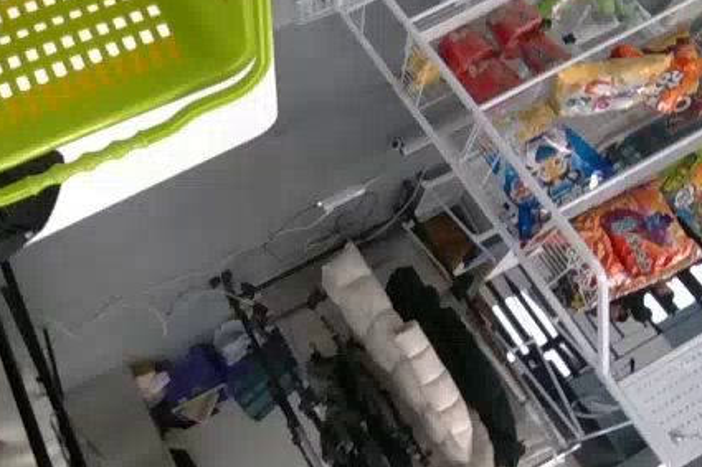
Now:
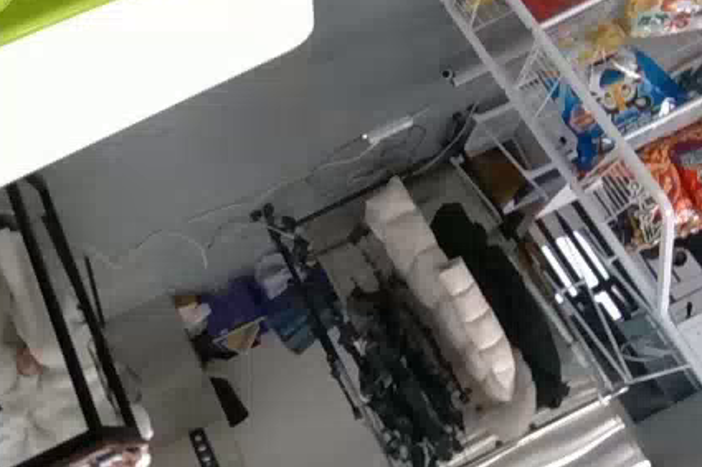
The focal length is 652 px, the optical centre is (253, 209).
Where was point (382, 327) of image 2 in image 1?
[341, 392]
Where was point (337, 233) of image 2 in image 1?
[295, 298]
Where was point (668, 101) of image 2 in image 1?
[596, 174]
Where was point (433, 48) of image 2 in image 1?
[382, 121]
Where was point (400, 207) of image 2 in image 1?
[355, 271]
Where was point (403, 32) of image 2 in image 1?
[354, 106]
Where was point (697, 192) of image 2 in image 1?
[628, 257]
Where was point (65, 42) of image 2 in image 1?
hidden
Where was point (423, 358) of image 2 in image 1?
[383, 422]
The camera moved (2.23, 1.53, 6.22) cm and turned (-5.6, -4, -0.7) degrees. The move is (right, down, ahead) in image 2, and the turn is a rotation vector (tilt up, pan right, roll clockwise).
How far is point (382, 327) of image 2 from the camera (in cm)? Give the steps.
In image 1: (341, 392)
Lens distortion: small
Without the rotation = (341, 392) rotated by (5.6, 4, 0.7) degrees = (384, 328)
Shift in x = 384 - 382 = 2 px, too small to triangulate
Estimated depth ~ 300.9 cm
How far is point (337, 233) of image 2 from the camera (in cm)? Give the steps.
In image 1: (295, 298)
Lens distortion: small
Without the rotation = (295, 298) rotated by (5.6, 4, 0.7) degrees = (340, 235)
Shift in x = 340 - 337 = 3 px, too small to triangulate
Estimated depth ~ 388.5 cm
